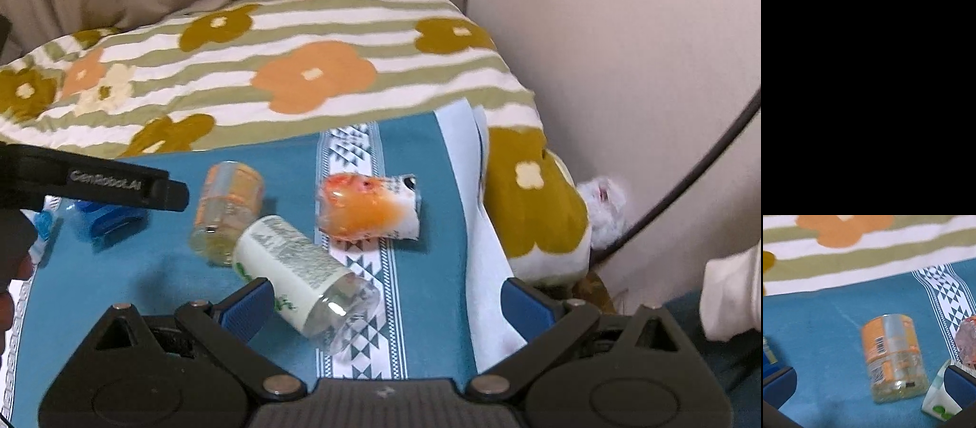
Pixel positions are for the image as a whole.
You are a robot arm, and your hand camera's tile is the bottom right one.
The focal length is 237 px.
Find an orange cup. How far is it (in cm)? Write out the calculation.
Pixel: (891, 356)
Edges: (866, 362), (920, 351)
Size in pixels = √((920 - 866)² + (362 - 351)²) = 55 px
Physical size ≈ 5.6 cm
Distance from the camera = focal length · physical size / size in pixels = 237 · 5.6 / 55 = 24.1 cm
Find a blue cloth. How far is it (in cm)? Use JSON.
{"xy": [824, 324], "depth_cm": 29.9}
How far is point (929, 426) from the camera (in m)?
0.24
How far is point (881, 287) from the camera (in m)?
0.34
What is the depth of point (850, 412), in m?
0.25
